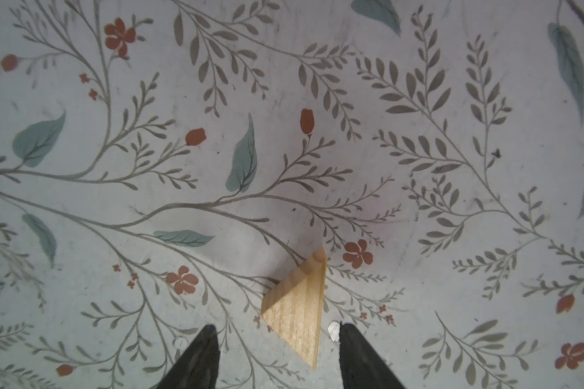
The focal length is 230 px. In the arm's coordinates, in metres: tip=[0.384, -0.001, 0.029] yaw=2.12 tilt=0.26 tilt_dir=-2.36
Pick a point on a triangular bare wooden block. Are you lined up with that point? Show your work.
Triangular bare wooden block: pixel (298, 309)
Going straight down, the gripper lands at: (281, 315)
Offset right in the picture ≈ 0.008 m
Offset up in the picture ≈ 0.003 m
Picture right, in the arm's axes = (cos(yaw), sin(yaw)) = (cos(2.12), sin(2.12)) = (-0.522, 0.853)
Picture up, in the arm's axes = (-sin(yaw), cos(yaw)) = (-0.853, -0.522)
Move = offset right * picture right + offset up * picture up = 0.008 * (-0.522, 0.853) + 0.003 * (-0.853, -0.522) = (-0.007, 0.005) m
New position = tip + move = (0.384, -0.001) + (-0.007, 0.005) = (0.377, 0.004) m
Distance to move = sqrt((-0.007)^2 + 0.005^2) = 0.009 m
Lined up (within 0.02 m)? 0.009 < 0.02, so yes
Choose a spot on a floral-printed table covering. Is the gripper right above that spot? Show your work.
Floral-printed table covering: pixel (435, 215)
Going straight down, the gripper lands at: (281, 315)
Offset right in the picture ≈ 0.072 m
Offset up in the picture ≈ 0.041 m
Picture right, in the arm's axes = (cos(yaw), sin(yaw)) = (cos(2.12), sin(2.12)) = (-0.522, 0.853)
Picture up, in the arm's axes = (-sin(yaw), cos(yaw)) = (-0.853, -0.522)
Move = offset right * picture right + offset up * picture up = 0.072 * (-0.522, 0.853) + 0.041 * (-0.853, -0.522) = (-0.073, 0.040) m
New position = tip + move = (0.384, -0.001) + (-0.073, 0.040) = (0.311, 0.039) m
Distance to move = sqrt((-0.073)^2 + 0.040^2) = 0.083 m
Lined up (within 0.02 m)? 0.083 >= 0.02, so no
